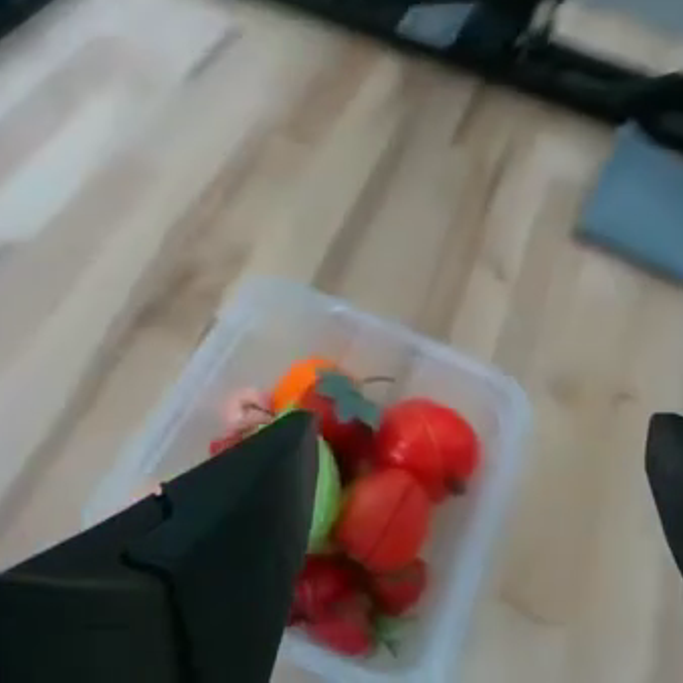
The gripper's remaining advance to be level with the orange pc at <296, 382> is 23 centimetres.
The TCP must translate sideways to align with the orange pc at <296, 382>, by 8 centimetres left.
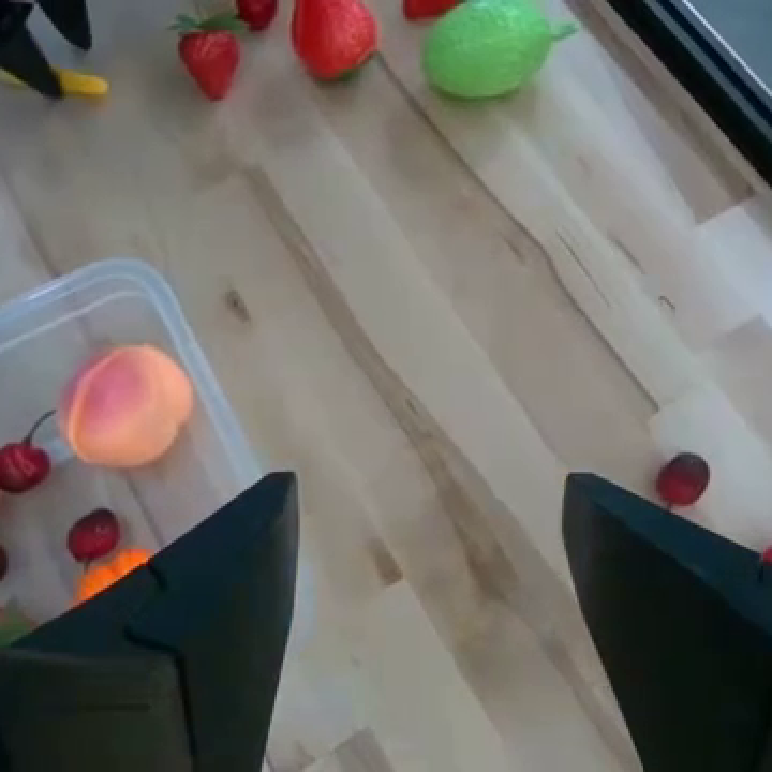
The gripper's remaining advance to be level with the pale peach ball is 17 centimetres.
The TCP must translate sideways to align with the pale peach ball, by 11 centimetres left.
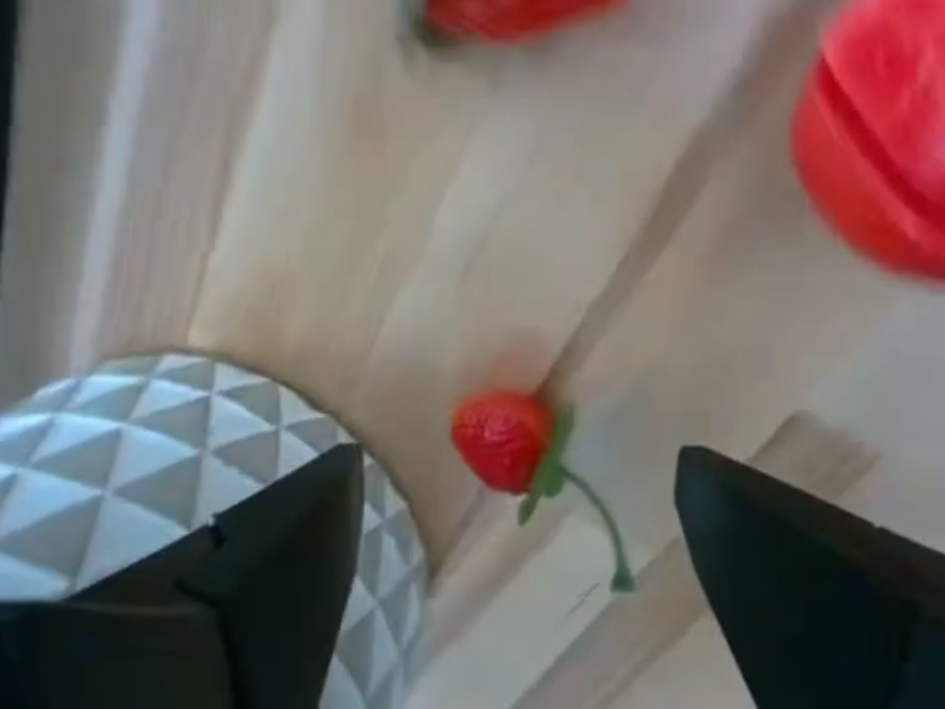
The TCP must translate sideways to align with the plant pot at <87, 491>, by 8 centimetres left.
